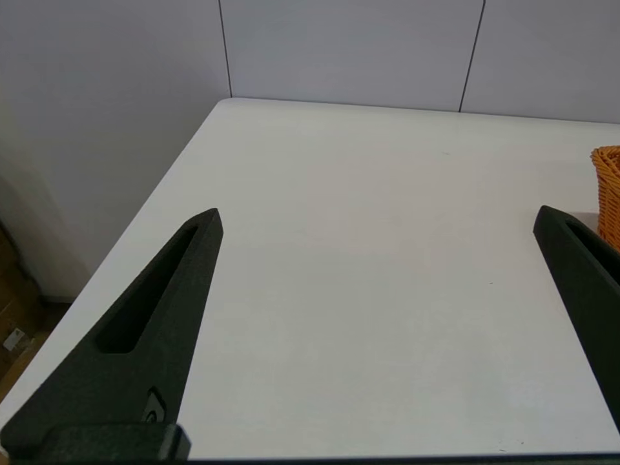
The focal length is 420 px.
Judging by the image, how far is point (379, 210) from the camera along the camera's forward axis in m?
0.48

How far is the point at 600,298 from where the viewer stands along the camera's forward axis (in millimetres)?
84

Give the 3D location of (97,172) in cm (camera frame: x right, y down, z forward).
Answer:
(-38.9, -11.0, 81.1)

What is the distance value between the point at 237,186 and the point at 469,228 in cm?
27.5

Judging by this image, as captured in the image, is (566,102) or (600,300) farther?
(566,102)

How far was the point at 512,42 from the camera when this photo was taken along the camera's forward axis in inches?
23.86

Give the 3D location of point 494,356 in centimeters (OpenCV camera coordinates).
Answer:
(15.4, 10.4, 33.2)

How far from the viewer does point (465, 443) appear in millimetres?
279

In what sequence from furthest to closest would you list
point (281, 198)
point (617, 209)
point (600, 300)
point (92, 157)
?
point (92, 157) → point (281, 198) → point (617, 209) → point (600, 300)

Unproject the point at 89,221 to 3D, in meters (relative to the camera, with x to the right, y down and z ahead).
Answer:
(-0.445, -0.021, 0.897)

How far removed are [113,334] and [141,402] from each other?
15 mm

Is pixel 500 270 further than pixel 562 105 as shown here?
No

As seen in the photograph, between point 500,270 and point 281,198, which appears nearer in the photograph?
point 500,270

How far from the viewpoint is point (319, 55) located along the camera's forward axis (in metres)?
0.65

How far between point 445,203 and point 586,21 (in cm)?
37.8

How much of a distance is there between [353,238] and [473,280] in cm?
12.9

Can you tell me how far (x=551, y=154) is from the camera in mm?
594

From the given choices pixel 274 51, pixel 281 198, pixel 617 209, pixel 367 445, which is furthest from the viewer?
pixel 274 51

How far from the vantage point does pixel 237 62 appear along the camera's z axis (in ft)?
2.17

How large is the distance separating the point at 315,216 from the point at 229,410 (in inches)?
9.05

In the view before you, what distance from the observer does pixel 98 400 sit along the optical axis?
67mm

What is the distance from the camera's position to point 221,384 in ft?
1.03

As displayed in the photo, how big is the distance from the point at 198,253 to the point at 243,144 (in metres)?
0.50
